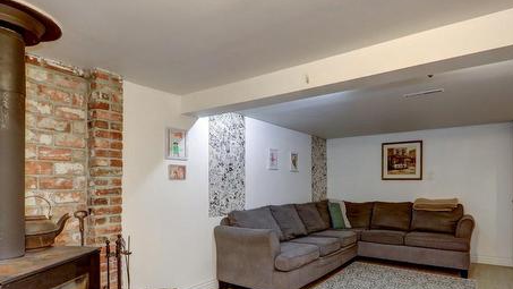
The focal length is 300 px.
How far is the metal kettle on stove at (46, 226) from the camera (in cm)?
171.6
